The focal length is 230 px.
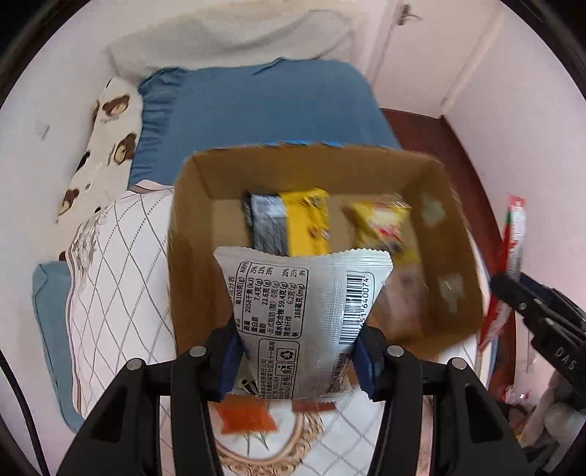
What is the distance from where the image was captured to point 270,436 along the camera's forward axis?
0.25m

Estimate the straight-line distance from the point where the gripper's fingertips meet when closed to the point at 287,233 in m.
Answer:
0.16

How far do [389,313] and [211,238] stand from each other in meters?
0.26

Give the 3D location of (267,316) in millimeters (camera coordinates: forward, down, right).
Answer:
(90, 28, -12)

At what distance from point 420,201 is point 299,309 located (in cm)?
31.5

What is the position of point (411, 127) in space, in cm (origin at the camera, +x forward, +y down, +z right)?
(154.2, -104.9, 99.7)

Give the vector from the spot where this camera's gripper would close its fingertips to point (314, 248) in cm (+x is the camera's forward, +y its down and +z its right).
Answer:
(14.8, -3.6, 2.4)

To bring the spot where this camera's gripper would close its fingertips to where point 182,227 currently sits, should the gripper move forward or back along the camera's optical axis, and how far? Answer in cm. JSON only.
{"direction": "forward", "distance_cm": 9.0}

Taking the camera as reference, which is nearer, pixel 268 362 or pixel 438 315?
pixel 268 362

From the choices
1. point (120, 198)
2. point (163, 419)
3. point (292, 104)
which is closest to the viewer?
point (163, 419)

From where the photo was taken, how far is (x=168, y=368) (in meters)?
0.07

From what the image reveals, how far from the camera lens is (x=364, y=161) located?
26.9cm

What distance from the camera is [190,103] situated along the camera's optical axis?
2.874 feet

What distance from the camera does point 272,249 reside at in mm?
267

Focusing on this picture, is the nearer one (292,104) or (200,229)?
(200,229)

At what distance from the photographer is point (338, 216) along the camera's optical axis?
0.34m

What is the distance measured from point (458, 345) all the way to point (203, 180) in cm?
36.8

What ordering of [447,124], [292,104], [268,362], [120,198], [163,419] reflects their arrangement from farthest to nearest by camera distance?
1. [447,124]
2. [292,104]
3. [120,198]
4. [163,419]
5. [268,362]

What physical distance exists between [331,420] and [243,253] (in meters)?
0.30

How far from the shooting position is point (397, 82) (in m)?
1.30

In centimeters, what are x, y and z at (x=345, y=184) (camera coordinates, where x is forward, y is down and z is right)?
(31.6, -9.5, 7.4)

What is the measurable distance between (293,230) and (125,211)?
0.30 meters

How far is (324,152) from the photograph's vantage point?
0.811ft

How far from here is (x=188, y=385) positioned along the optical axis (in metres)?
0.06

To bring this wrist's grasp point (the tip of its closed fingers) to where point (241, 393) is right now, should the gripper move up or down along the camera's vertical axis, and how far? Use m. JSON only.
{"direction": "down", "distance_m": 0.045}

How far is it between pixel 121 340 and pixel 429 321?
49.3 cm

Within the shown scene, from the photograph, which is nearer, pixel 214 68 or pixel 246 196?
pixel 246 196
